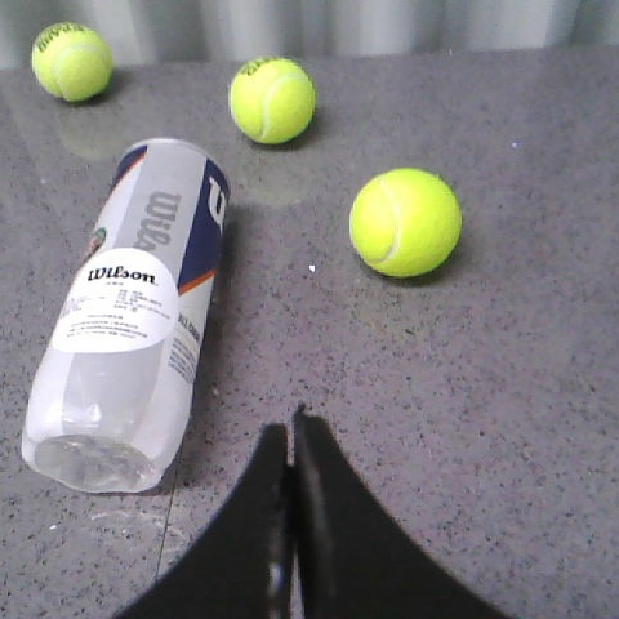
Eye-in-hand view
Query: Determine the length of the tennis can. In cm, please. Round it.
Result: 21 centimetres
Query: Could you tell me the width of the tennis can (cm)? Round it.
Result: 7 centimetres
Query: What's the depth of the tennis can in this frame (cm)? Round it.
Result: 30 centimetres
